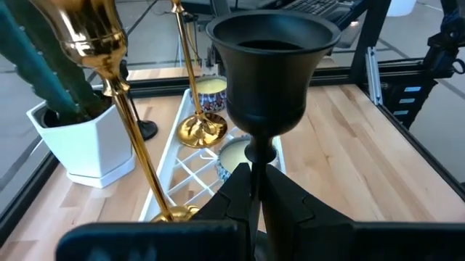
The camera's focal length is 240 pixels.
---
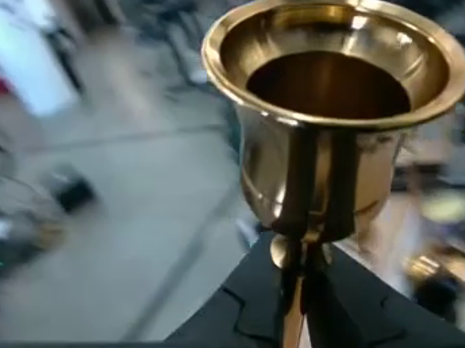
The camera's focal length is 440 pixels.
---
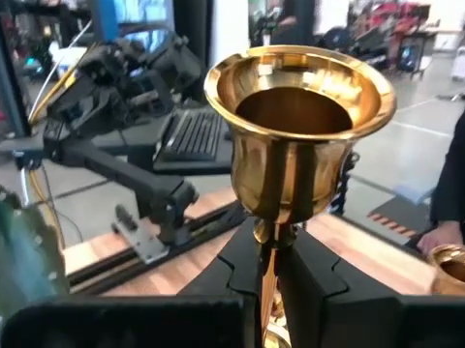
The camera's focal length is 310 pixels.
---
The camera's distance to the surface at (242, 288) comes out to 0.06 m.
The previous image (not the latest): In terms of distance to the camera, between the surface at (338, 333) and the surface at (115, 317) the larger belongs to the surface at (115, 317).
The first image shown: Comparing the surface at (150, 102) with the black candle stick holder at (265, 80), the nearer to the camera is the black candle stick holder at (265, 80).
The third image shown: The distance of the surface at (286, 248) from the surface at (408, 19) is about 5.07 m.
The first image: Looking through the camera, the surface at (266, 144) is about 0.09 m away.
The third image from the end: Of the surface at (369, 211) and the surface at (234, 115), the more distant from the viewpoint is the surface at (369, 211).
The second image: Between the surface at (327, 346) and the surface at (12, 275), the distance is 2.86 m.
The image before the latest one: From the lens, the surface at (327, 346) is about 0.08 m away.
